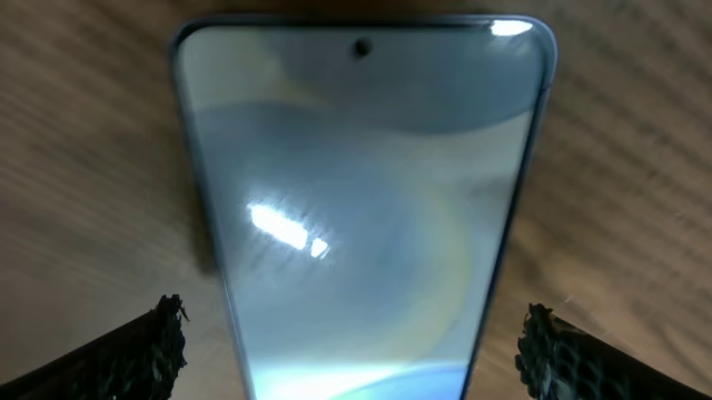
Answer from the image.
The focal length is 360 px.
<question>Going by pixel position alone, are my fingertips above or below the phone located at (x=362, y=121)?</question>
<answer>below</answer>
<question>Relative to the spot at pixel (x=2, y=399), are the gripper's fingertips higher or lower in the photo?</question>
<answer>higher</answer>
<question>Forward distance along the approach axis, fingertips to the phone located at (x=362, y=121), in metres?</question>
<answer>roughly 0.010m</answer>
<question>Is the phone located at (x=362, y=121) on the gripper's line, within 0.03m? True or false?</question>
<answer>false</answer>
